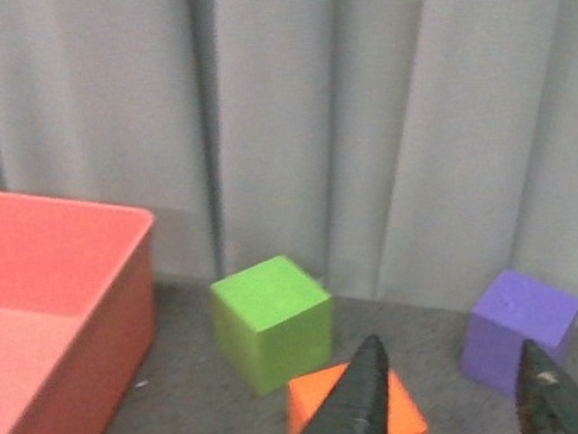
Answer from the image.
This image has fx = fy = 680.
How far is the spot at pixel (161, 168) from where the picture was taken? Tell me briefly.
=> Close to 51.6 cm.
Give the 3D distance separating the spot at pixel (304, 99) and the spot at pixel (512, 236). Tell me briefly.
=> About 18.5 cm.
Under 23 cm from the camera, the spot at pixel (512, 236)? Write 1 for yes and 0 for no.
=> 0
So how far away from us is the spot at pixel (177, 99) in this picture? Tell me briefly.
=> Around 48.4 cm.
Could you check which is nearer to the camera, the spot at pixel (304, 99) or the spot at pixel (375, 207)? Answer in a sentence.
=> That would be the spot at pixel (304, 99).
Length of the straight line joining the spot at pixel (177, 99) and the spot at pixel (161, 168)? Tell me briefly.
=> About 5.8 cm apart.
